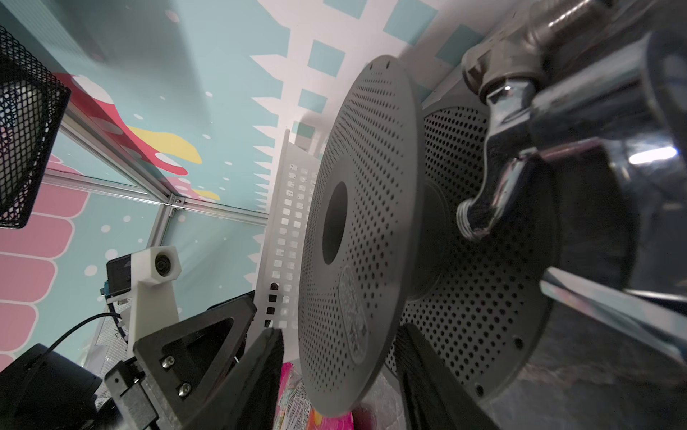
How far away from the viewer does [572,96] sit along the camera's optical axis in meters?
0.074

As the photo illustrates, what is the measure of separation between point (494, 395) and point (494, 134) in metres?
0.107

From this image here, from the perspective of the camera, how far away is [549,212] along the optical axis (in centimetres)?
9.9

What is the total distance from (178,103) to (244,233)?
0.534 m

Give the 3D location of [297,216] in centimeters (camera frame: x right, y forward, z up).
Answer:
(-5.7, 29.4, -0.1)

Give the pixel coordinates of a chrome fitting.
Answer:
(503,148)

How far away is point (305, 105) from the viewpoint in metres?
0.295

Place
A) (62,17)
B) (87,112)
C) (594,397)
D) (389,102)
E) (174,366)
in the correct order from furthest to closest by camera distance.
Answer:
(87,112) → (62,17) → (174,366) → (389,102) → (594,397)

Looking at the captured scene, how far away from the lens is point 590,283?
0.265 feet

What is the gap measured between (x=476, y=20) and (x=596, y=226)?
17.1cm

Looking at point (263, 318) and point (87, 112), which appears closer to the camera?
point (263, 318)

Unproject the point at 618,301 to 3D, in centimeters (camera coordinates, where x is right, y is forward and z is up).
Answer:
(8.2, 7.4, -2.4)

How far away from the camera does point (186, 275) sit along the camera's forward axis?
726 millimetres

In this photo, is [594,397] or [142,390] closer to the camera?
[594,397]

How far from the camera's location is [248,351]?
8.0 cm

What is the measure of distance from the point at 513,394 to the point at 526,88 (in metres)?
0.118

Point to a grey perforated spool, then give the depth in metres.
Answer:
(357,223), 0.131 metres

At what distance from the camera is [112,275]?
0.688 ft

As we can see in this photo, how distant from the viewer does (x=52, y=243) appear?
637 millimetres
